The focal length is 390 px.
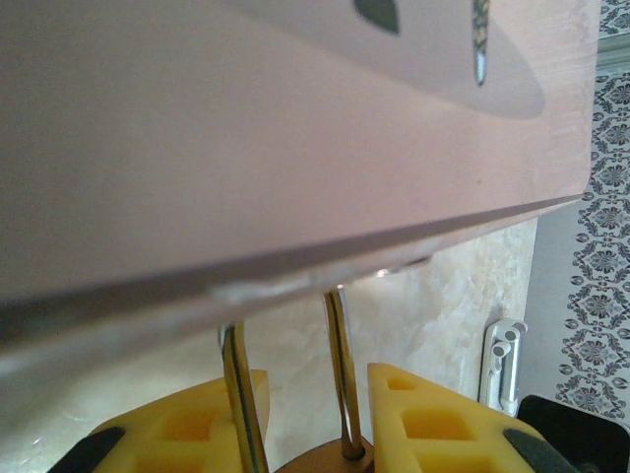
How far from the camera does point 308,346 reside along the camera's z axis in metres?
0.161

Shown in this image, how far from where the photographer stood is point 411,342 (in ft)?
0.778

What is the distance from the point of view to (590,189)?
0.536 m

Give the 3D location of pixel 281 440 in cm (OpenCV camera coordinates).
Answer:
(-1.1, 8.0, 15.3)

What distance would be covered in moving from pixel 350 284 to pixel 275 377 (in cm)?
5.6

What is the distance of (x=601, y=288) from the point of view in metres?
0.500

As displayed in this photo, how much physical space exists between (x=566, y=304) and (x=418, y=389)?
0.555m

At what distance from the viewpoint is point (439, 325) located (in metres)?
0.270

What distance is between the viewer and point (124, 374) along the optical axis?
10.3cm

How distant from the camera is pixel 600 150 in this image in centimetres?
53.9

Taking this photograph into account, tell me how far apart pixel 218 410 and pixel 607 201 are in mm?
622

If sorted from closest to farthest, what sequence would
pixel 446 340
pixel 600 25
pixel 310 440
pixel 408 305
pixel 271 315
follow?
pixel 271 315 → pixel 310 440 → pixel 408 305 → pixel 446 340 → pixel 600 25

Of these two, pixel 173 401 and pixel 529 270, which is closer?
pixel 173 401

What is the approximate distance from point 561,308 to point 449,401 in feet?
1.820

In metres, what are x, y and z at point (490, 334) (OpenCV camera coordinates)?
(0.166, 0.086, 0.350)

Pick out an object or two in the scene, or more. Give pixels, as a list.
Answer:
- pink tin (295, 148)
- padlock (322, 462)

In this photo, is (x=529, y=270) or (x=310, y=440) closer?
(x=310, y=440)

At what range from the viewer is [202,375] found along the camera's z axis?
12.2 cm
